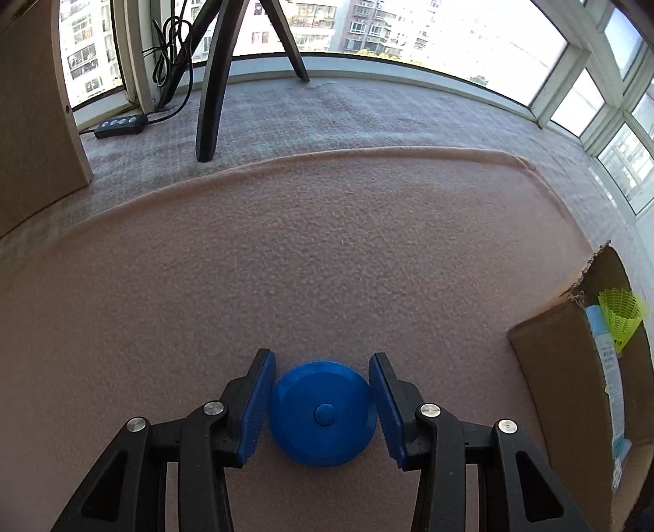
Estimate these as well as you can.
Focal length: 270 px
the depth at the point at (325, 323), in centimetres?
Depth: 12.8cm.

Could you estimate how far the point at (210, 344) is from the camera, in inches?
It's about 4.4in away.

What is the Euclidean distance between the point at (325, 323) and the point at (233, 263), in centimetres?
Roughly 5.7cm in a straight line.

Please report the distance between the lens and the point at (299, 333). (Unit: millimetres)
I'd estimate 123mm.

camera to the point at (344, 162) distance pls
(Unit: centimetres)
Its depth is about 19.0cm.

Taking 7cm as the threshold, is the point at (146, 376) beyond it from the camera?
Yes.

